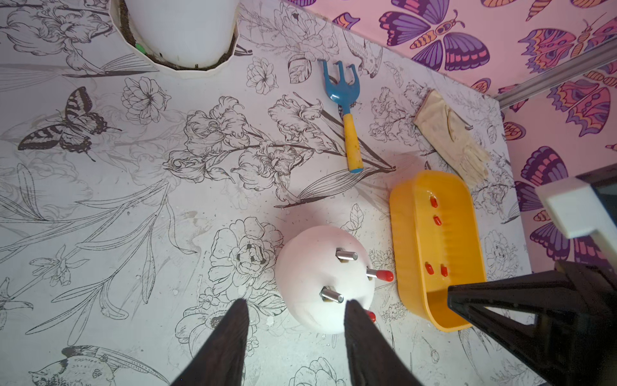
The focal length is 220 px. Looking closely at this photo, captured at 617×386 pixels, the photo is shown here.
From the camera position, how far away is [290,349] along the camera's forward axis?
0.30 m

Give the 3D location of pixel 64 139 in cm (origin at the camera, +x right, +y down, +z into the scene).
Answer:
(-26.9, -5.4, 24.9)

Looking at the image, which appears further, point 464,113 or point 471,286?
point 464,113

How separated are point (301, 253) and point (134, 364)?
21.4 centimetres

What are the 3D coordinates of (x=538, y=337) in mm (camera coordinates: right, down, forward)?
(182, 105, 164)

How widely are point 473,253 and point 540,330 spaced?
0.947 ft

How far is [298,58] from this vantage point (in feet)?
1.33

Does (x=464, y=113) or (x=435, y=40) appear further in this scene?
(x=464, y=113)

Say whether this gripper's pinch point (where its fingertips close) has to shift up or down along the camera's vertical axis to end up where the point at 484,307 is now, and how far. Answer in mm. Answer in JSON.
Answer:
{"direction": "down", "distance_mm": 45}

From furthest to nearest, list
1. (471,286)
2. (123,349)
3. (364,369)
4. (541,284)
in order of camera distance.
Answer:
(123,349)
(471,286)
(541,284)
(364,369)

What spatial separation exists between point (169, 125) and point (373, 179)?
1.148ft

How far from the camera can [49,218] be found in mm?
231

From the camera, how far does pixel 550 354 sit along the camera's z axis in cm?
15.6

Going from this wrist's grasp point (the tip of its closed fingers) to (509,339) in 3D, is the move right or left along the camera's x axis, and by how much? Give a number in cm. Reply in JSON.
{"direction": "right", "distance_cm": 17.1}

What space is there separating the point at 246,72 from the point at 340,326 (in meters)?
0.36

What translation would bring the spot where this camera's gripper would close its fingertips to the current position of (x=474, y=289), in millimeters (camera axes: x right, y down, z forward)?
(154, 31, 92)

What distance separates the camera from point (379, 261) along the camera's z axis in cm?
38.8

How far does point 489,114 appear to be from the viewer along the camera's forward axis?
647 millimetres

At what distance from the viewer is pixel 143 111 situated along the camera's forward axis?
0.29 m

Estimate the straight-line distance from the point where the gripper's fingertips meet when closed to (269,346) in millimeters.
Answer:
248

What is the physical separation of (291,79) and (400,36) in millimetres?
327

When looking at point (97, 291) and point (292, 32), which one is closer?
point (97, 291)

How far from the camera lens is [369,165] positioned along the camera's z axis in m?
0.42

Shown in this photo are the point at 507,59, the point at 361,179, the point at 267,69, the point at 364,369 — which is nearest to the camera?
the point at 364,369

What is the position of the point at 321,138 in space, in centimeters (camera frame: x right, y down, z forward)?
(4.1, -8.6, 39.0)

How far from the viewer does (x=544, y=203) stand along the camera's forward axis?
0.479ft

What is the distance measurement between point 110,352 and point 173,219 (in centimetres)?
14.1
